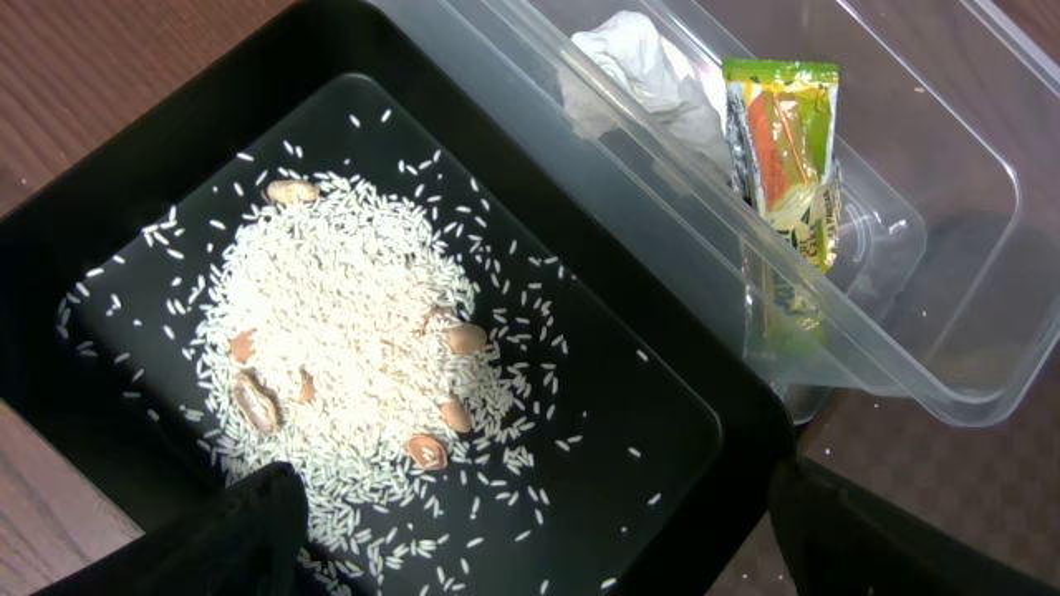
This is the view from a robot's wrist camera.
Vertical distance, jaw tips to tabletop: 138 mm
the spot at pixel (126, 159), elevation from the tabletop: 31 mm
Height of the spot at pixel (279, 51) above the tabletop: 28 mm
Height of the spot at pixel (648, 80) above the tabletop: 33 mm
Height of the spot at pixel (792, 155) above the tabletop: 25 mm
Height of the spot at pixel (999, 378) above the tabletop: 94 mm
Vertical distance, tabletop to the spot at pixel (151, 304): 0 mm
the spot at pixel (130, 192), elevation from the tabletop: 17 mm
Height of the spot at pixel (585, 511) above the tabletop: 0 mm
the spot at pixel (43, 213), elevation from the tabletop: 34 mm
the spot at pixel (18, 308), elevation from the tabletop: 17 mm
